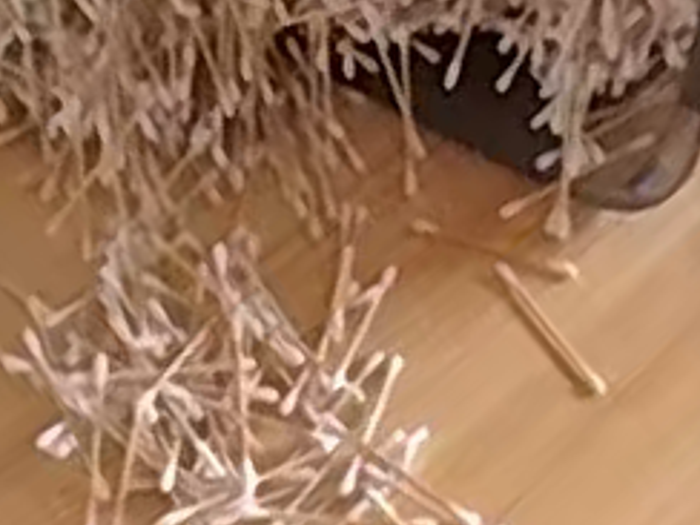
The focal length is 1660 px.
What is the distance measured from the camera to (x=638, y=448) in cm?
62.1

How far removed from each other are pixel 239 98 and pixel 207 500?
0.194m

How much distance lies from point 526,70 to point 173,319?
18.7 cm

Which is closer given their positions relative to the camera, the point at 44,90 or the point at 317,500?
the point at 317,500

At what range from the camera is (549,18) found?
67.8 centimetres

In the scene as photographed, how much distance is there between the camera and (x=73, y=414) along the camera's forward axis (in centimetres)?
61.3

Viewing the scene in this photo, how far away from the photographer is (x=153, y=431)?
613 millimetres

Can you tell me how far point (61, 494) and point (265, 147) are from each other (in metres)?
0.185

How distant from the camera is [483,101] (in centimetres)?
71.2

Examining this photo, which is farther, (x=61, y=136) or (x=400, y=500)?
(x=61, y=136)

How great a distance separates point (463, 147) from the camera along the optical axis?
713mm

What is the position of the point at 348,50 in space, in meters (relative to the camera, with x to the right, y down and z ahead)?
(-0.001, -0.092, 0.728)

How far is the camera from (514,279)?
672 mm

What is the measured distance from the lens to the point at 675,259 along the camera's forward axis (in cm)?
67.1

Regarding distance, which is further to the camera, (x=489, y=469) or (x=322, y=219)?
(x=322, y=219)

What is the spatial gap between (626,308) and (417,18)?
0.504ft

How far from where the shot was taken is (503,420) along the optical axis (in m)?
0.626

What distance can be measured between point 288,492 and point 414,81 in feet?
0.673

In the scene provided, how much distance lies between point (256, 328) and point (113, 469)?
0.078 m

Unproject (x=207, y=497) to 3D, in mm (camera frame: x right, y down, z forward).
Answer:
(-52, 86, 605)

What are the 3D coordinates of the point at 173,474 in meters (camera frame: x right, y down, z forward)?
(-0.065, 0.078, 0.607)
